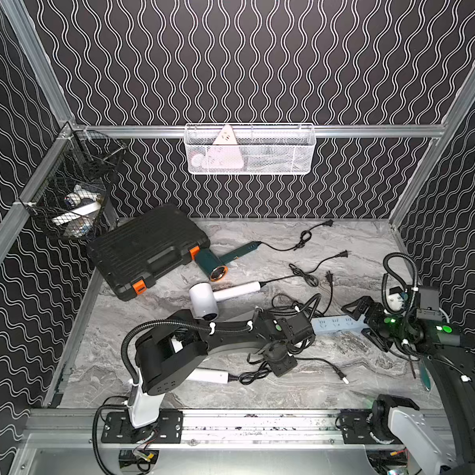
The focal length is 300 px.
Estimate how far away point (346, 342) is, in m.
0.901
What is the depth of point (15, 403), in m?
0.721
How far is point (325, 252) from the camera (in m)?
1.125
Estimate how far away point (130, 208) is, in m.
1.227
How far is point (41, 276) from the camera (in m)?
0.818
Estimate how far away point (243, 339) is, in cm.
55.4
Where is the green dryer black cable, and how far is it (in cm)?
(306, 235), 117.4 cm
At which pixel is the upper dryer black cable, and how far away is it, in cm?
(308, 276), 103.7 cm
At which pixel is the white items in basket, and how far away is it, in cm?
(83, 206), 77.5 cm
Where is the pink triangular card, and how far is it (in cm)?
(225, 152), 87.4 cm
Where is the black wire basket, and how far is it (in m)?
(67, 198), 0.854 m
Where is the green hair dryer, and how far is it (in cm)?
(215, 266), 99.4 cm
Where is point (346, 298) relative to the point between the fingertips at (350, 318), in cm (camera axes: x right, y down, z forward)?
6.1, -2.3, 20.2
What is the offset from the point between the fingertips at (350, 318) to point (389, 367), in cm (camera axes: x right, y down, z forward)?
13.4, 15.6, 5.9
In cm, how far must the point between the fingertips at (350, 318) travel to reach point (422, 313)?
21.7
